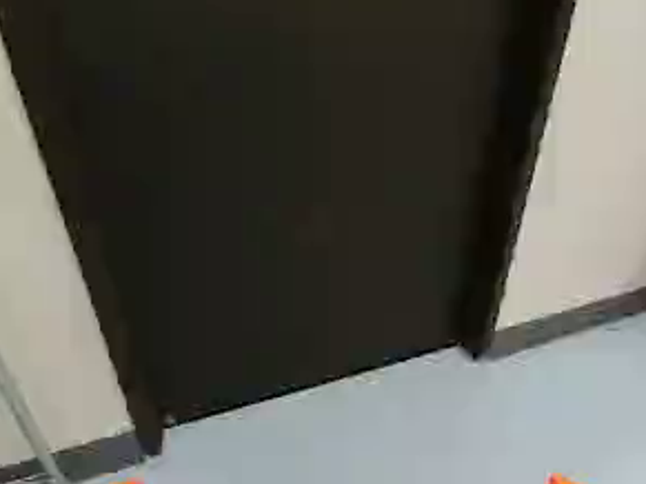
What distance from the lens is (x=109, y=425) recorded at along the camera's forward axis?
1.08m

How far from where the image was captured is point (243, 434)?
1.17 m

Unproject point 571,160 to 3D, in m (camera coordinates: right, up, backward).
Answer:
(0.558, 0.175, -1.245)

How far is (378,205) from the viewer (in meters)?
1.18

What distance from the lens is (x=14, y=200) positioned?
871 mm

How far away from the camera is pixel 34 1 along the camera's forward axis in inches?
31.04

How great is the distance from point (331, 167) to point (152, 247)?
38.2 cm

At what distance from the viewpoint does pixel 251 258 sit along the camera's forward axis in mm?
1117

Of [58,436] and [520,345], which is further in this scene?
[520,345]

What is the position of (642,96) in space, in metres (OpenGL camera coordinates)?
(0.703, 0.310, -1.243)

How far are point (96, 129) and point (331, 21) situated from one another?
432 millimetres

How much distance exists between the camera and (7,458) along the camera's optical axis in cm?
101.2

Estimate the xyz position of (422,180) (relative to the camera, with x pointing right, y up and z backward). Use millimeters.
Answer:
(217, 125, -1198)

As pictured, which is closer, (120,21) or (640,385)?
(120,21)

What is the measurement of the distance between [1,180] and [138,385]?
44.3cm

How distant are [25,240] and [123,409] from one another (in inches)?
15.45

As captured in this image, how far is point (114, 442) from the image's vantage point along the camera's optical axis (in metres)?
1.08

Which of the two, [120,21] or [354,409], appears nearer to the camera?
[120,21]

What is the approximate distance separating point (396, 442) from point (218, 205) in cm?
64.0

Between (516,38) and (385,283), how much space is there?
0.55 m

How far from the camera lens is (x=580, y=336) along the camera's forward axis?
1490mm
